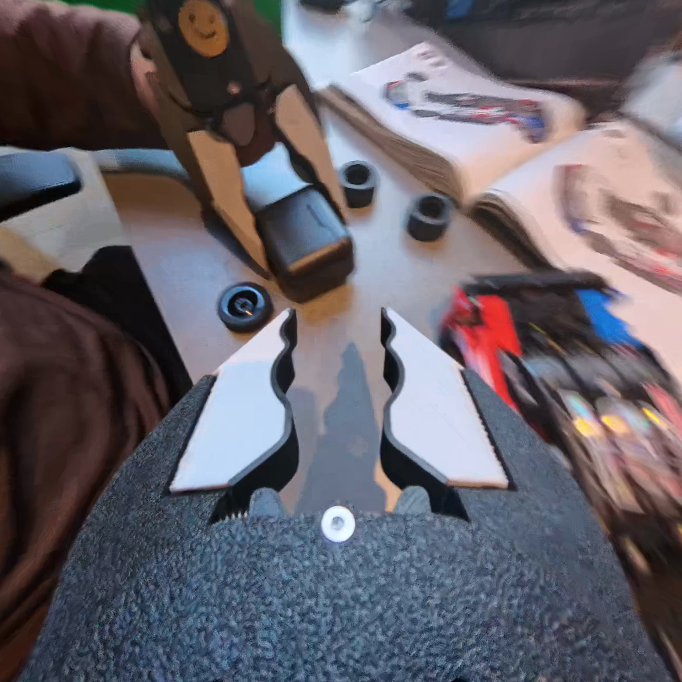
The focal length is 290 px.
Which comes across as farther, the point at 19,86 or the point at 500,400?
the point at 19,86

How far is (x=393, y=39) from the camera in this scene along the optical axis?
0.424 m

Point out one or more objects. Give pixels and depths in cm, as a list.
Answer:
- car [517,347]: 18.3 cm

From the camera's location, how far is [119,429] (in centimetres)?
24.1

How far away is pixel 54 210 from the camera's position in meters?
1.201

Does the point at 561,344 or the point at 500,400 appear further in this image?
the point at 561,344

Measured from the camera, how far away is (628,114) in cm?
36.3

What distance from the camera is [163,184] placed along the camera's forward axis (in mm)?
301

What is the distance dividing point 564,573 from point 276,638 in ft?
0.158

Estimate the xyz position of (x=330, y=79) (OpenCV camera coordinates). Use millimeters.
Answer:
(-12, -317, 346)

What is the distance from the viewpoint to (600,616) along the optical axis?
1.75 inches

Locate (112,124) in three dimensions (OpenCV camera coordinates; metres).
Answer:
(-0.201, -0.191, 0.252)

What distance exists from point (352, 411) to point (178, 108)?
9.07 inches

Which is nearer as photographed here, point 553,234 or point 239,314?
point 239,314

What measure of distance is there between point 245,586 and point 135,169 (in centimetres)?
40.2

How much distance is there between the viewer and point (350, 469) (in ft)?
0.648

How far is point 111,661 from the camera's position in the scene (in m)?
0.037

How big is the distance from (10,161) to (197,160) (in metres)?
0.324
